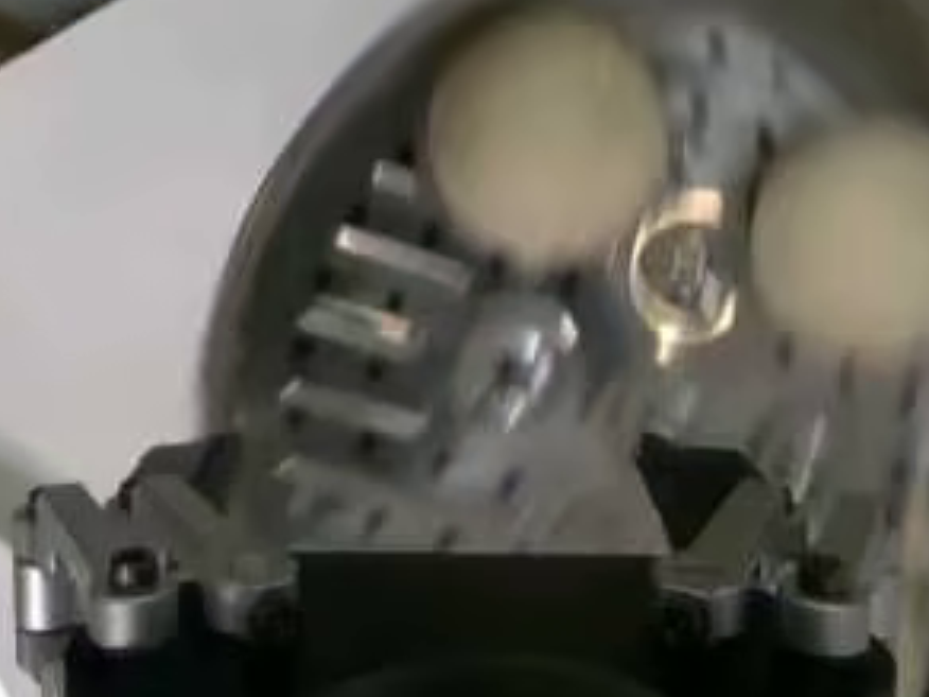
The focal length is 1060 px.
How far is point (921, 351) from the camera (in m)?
0.36
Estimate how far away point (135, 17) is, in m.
0.47
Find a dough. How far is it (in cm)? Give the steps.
Position in the image: (548, 135)
Edge pixels: (460, 225), (633, 51)
Size in the image = sqrt((633 - 460)^2 + (225 - 51)^2) = 245 px
Actual size ≈ 7.3 cm
Distance = focal length * actual size / size in the image = 1060 * 7.3 / 245 = 31.6 cm
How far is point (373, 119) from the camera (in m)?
0.33
